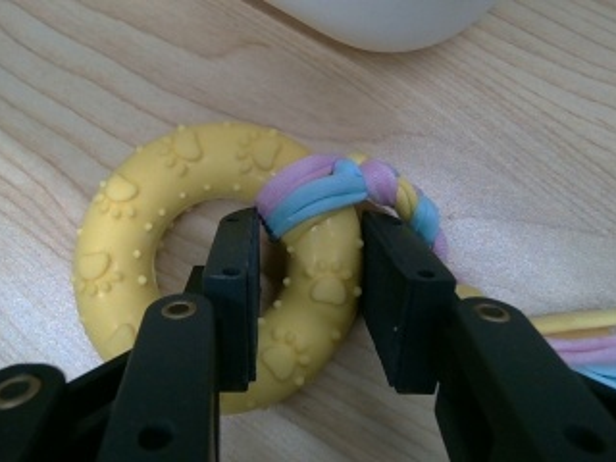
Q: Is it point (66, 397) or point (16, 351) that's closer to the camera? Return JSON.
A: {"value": "point (66, 397)"}
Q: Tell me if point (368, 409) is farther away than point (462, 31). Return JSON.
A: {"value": false}
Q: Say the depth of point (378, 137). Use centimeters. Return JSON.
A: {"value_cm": 12.1}
